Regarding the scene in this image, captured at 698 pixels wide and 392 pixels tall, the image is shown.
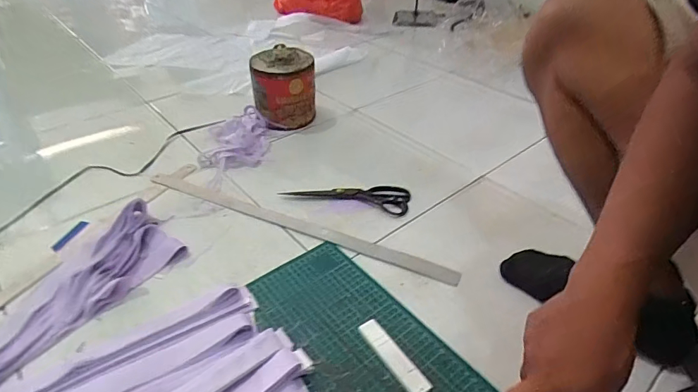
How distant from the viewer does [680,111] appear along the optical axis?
34.1 cm

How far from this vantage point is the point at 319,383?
0.51 m

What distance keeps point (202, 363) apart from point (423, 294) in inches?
12.47

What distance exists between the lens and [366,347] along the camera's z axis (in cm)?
55.0

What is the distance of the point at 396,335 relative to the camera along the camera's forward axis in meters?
0.56

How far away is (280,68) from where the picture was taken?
35.53 inches

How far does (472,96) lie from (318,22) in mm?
813

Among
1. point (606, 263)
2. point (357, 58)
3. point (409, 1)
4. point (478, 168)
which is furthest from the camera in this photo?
point (409, 1)

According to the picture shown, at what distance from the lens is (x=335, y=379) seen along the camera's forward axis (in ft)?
1.68

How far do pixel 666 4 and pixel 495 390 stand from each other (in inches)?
18.08

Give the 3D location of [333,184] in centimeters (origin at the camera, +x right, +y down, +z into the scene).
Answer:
(-3.2, -2.3, 84.4)

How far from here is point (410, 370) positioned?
0.52m

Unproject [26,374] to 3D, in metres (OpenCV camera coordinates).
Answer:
(-0.396, 0.219, 0.514)

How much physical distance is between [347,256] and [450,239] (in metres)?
0.18

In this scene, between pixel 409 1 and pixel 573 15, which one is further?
pixel 409 1

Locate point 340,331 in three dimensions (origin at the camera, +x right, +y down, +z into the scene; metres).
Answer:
(-0.011, 0.184, 0.568)

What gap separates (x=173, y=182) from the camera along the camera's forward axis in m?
0.82

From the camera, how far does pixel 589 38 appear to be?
17.61 inches

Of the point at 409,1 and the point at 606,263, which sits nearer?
the point at 606,263

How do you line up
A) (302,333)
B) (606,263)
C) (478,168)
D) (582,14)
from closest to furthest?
(606,263), (582,14), (302,333), (478,168)

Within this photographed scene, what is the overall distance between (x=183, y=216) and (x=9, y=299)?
26.6 cm

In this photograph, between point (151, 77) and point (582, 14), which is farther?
point (151, 77)

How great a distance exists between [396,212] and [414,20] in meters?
1.39
